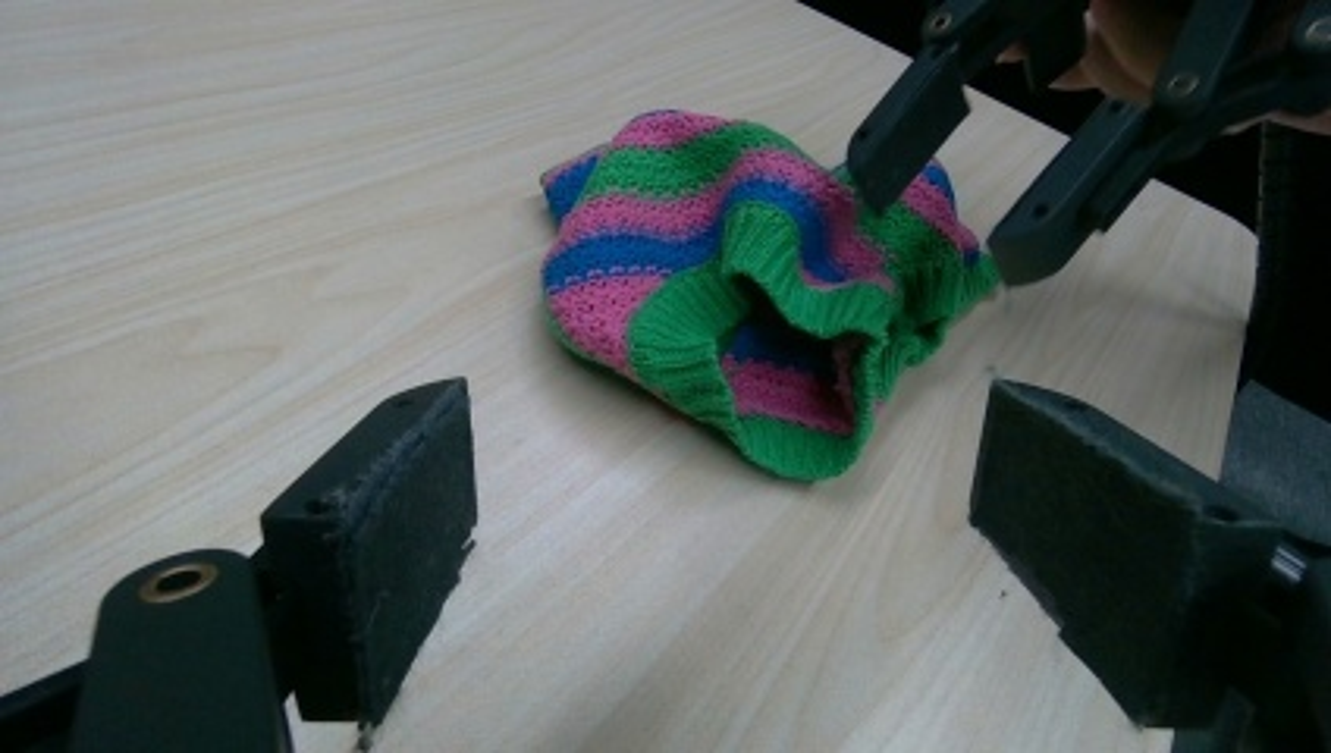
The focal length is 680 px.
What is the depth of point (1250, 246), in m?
0.380
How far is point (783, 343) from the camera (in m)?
0.209
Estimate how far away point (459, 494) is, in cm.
8.7
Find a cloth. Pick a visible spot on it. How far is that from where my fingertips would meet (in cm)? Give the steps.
Where the fingertips would meet: pixel (723, 422), depth ~ 11.4 cm
Cloth: pixel (707, 268), depth ~ 19.8 cm
Forward = object depth - fingertip depth = 19.8 - 11.4 = 8.4 cm
Right of the fingertips ~ 0.3 cm
Down from the fingertips ~ -3.9 cm
Total distance = sqrt(forward**2 + right**2 + down**2) = sqrt(8.4**2 + 0.3**2 + (-3.9)**2) = 9.3 cm
